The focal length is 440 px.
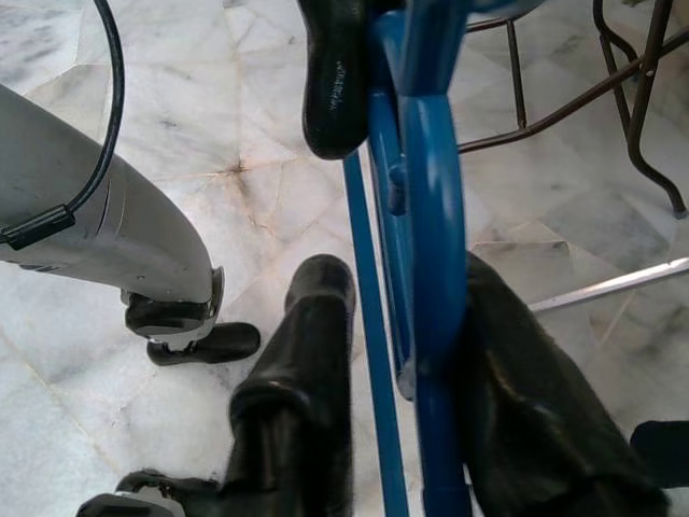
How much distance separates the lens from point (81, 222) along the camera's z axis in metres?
0.268

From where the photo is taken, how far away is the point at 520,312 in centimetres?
6.5

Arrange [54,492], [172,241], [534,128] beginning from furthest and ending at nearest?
[534,128] > [54,492] > [172,241]

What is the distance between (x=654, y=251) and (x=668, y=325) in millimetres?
168

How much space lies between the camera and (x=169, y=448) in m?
0.688

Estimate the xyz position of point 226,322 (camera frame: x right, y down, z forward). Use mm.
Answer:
(-214, 125, 783)

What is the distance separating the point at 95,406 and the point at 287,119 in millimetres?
706

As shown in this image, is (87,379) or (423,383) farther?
(87,379)

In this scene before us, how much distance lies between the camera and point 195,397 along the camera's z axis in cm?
72.3

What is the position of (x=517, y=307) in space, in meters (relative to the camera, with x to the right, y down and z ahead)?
(0.026, 0.008, 0.066)

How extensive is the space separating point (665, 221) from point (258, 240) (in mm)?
906

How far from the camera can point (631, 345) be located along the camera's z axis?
33.01 inches

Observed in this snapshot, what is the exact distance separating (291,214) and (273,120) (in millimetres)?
266

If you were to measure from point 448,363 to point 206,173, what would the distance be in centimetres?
94.1

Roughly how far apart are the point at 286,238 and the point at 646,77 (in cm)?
69.1

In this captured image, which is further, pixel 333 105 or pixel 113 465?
pixel 113 465

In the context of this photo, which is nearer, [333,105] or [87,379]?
[333,105]

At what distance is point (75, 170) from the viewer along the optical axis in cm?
26.2

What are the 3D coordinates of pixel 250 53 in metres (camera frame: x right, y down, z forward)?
(-0.243, -0.518, 1.111)

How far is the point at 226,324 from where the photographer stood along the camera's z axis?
760 millimetres

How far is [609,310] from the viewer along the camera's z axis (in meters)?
0.866

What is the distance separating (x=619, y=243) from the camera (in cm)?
93.5

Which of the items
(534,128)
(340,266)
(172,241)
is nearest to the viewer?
(340,266)
